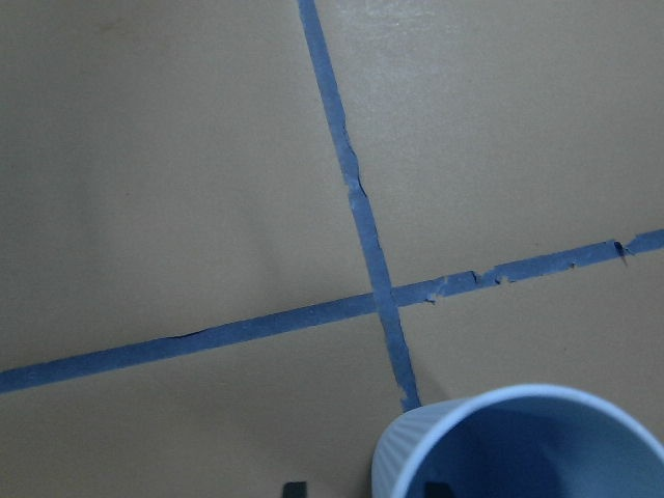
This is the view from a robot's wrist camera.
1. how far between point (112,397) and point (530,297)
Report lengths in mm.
Approx. 206 millimeters
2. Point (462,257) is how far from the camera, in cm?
Approx. 24.4 centimeters
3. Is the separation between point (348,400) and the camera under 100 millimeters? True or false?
False
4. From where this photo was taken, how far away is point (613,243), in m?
Approx. 0.250 meters
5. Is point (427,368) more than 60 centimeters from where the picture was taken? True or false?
False
